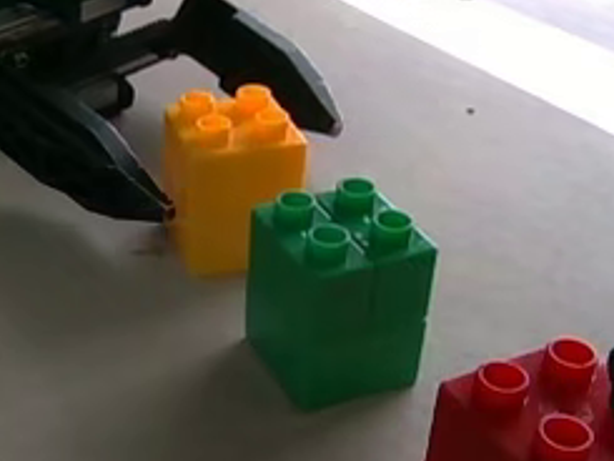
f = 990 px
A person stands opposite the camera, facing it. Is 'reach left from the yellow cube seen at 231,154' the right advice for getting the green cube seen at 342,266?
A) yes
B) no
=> A
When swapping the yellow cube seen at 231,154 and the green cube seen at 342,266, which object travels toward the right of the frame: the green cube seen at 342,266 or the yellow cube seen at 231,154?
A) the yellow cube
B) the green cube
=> A
